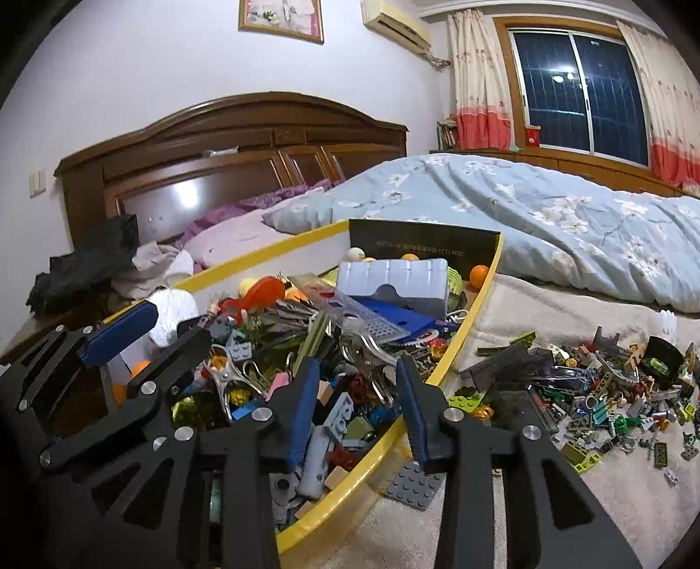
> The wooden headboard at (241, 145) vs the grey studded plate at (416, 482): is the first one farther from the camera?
yes
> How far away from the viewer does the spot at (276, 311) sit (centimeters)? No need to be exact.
Around 20 centimeters.
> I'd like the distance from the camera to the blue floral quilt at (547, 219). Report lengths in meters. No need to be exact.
That's 0.46 meters.
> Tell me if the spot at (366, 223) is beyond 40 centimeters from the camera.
yes
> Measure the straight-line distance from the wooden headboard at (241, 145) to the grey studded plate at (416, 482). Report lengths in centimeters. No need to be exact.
122 centimeters
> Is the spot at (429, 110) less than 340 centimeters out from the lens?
yes
